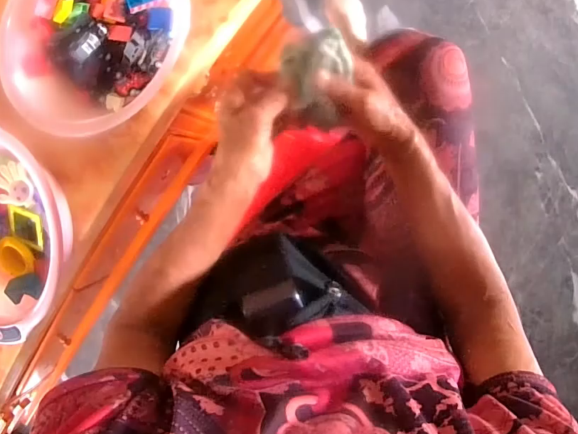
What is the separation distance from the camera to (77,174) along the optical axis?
58.3cm

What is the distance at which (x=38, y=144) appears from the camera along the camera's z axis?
575 mm

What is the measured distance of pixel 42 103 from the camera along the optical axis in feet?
1.647

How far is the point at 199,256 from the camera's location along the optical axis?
15.96 inches

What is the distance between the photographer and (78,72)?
1.678 ft

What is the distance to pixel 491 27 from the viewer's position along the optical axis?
1.052 metres

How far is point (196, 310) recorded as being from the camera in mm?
428

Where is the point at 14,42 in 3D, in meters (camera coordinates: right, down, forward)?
(-0.380, -0.227, 0.481)

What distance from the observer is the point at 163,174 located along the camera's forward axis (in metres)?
0.863

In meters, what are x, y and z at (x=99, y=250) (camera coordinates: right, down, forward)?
(-0.392, 0.080, 0.856)

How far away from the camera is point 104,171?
0.577m
